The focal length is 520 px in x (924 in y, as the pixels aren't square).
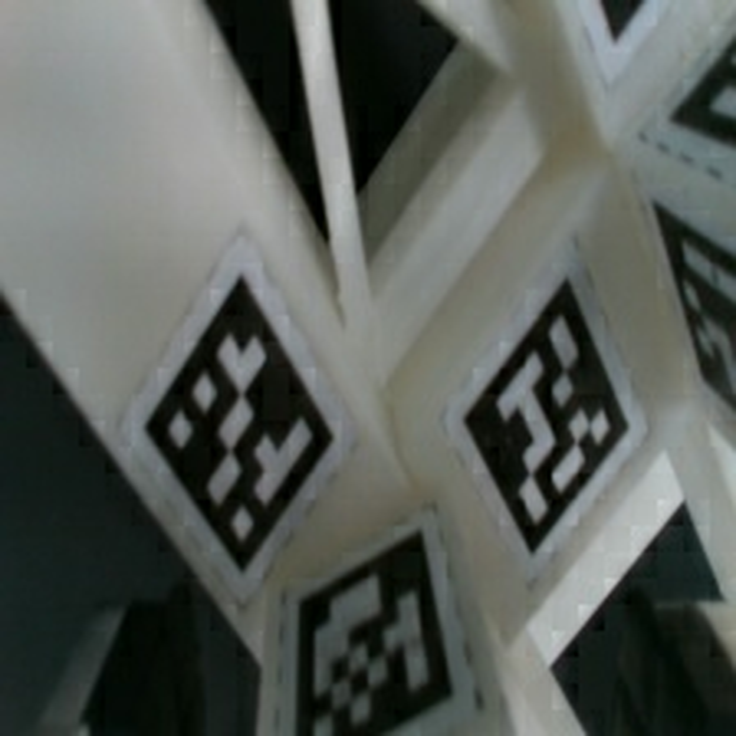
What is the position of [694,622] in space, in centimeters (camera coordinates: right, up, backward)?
(4.5, -2.0, -7.2)

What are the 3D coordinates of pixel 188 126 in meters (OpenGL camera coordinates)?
(-0.026, 0.019, -0.074)

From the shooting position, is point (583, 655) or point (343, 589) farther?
point (583, 655)

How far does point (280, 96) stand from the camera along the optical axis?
0.497ft

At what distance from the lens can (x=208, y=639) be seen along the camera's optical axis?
19.7cm

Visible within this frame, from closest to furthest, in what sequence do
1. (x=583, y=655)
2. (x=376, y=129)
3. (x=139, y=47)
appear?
(x=139, y=47)
(x=376, y=129)
(x=583, y=655)

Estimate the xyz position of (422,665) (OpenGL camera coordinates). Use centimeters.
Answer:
(0.7, -2.3, -7.1)

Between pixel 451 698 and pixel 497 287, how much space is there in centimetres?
3.8

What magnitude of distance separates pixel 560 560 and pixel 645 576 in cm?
14.8

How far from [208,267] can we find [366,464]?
31 millimetres

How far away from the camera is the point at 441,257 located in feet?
0.29

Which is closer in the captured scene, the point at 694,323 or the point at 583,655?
the point at 694,323

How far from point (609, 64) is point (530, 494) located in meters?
0.04

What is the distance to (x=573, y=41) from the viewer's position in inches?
2.97

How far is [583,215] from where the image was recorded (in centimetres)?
8.1

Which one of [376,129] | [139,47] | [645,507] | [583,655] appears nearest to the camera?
[139,47]

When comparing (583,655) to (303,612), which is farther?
(583,655)

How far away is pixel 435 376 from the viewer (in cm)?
8.8

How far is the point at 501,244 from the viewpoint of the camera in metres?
0.09

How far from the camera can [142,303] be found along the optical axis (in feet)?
0.26

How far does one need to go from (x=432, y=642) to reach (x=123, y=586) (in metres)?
0.15

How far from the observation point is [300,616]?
0.08 m
